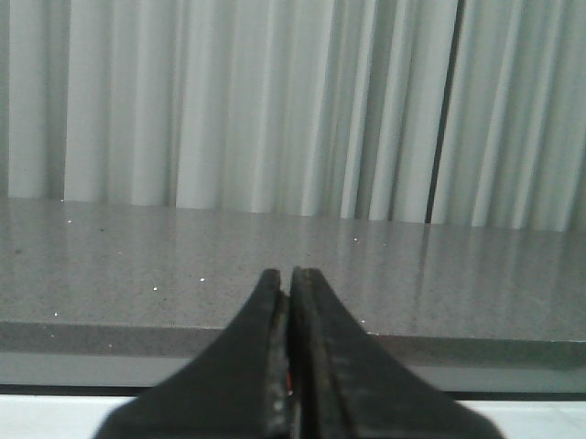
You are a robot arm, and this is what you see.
What depth would a depth sensor at the camera report for the spot at <335, 130>?

Roughly 46.9 in.

What depth would a depth sensor at the camera report for the spot at <50, 195>?

Roughly 45.4 in.

What depth would a depth sensor at the camera report for the spot at <500, 29>?

Roughly 45.6 in.

What depth would a depth sensor at the camera report for the spot at <247, 187>?

Roughly 46.8 in.

What depth would a depth sensor at the camera report for the spot at <501, 194>?

Roughly 49.9 in.

